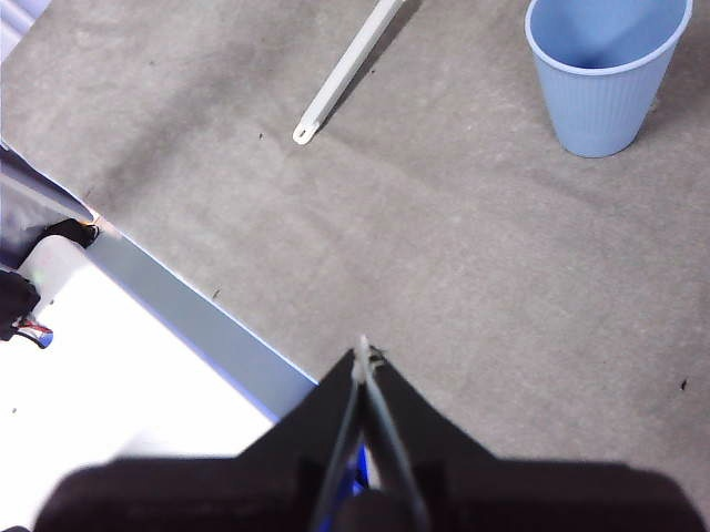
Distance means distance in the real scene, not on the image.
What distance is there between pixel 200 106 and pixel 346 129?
0.176 metres

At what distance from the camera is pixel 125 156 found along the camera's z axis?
1.747ft

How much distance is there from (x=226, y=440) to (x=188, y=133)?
0.308 meters

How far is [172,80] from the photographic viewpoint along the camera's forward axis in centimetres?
54.9

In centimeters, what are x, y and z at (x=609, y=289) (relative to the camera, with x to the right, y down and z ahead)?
(15.9, 1.6, 32.4)

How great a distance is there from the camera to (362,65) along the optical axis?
1.519 feet

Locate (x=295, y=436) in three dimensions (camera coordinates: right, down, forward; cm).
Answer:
(-1.0, 2.6, 7.6)

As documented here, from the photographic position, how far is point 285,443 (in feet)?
0.238

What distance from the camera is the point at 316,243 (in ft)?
1.361

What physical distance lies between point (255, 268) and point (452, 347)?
18.1cm

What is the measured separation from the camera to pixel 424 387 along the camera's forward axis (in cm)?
34.5

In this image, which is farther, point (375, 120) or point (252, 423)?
point (375, 120)

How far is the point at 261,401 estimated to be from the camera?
0.396 m

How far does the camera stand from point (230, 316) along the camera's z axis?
0.417m

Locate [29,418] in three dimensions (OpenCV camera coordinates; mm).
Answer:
(-305, 141, 457)

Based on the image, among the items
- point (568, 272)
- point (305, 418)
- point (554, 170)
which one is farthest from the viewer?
point (554, 170)

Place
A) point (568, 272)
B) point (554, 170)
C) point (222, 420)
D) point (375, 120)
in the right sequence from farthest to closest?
point (375, 120)
point (222, 420)
point (554, 170)
point (568, 272)

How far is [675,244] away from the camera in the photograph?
0.320 m

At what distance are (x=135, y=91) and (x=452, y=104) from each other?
367 mm

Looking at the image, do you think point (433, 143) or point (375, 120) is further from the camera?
point (375, 120)

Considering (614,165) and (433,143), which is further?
(433,143)

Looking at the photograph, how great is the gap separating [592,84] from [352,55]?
0.245 m

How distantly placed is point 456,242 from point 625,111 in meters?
0.136
